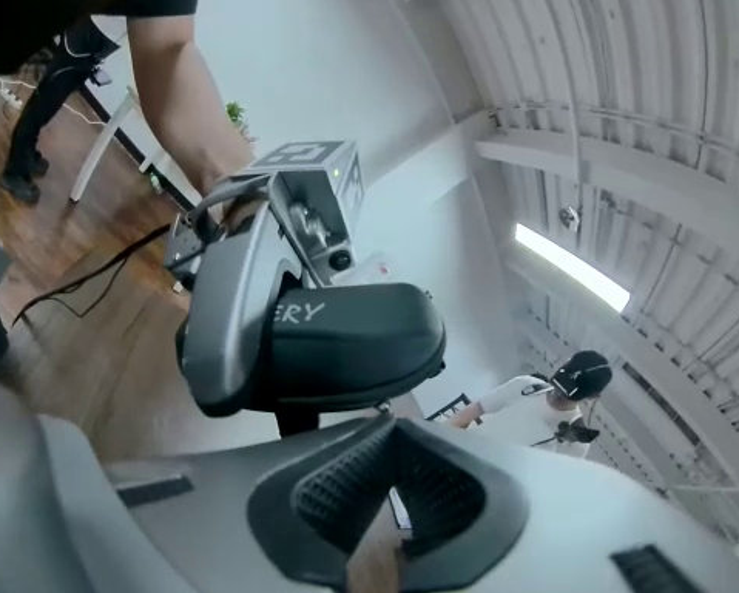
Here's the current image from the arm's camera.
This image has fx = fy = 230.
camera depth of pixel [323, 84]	5 ft.
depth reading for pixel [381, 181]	7 ft.
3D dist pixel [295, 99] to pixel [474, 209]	8 ft.
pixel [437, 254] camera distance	10 ft.
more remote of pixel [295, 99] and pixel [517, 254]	Pixel [517, 254].
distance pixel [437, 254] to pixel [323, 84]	8 ft.
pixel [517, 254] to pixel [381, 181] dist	8 ft.
